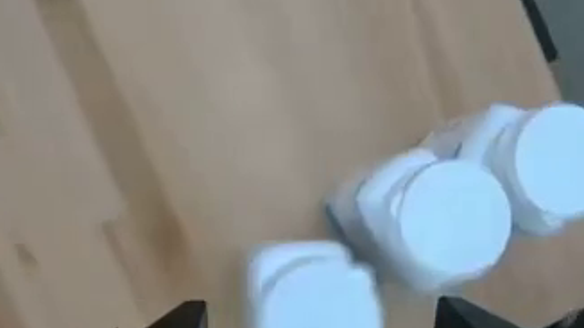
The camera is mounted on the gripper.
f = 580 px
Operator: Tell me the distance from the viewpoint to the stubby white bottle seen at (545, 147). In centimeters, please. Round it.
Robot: 19 centimeters, roughly.
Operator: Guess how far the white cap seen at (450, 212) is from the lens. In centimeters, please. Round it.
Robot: It's 18 centimeters away.
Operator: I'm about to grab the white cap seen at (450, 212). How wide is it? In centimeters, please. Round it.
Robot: I'd estimate 4 centimeters.
